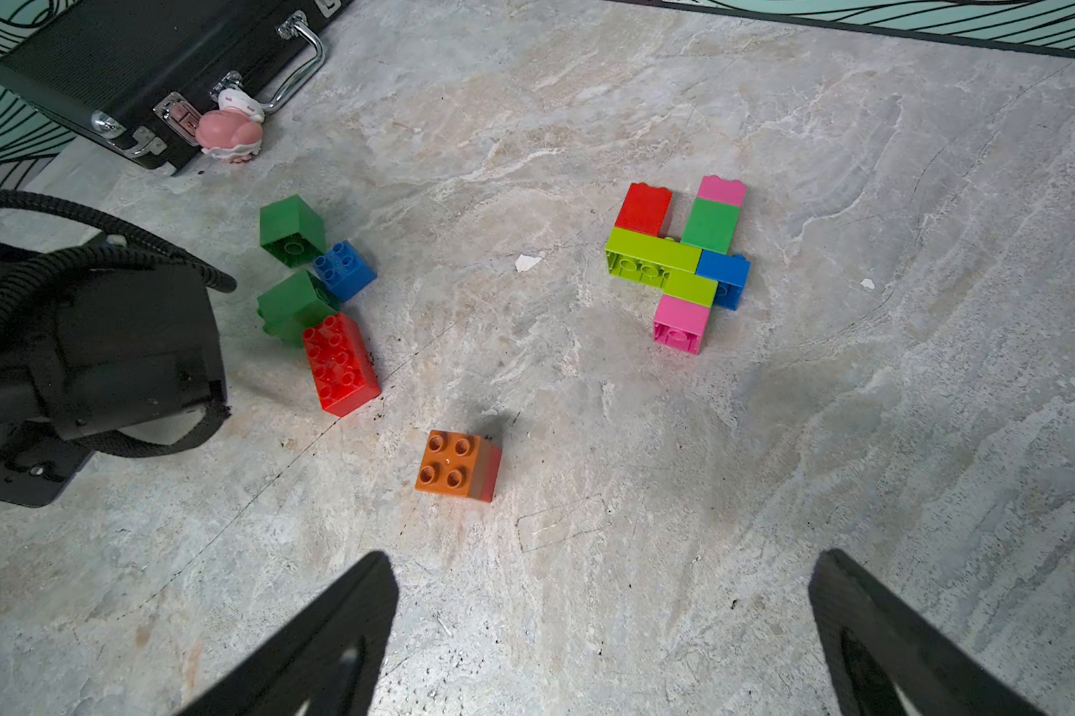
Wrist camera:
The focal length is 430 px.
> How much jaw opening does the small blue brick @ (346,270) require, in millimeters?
The small blue brick @ (346,270): about 33 millimetres.
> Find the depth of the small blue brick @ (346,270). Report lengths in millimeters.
About 330 millimetres.
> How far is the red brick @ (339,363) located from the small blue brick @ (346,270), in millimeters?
75 millimetres or so.
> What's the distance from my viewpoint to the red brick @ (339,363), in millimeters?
Somewhere near 294 millimetres.
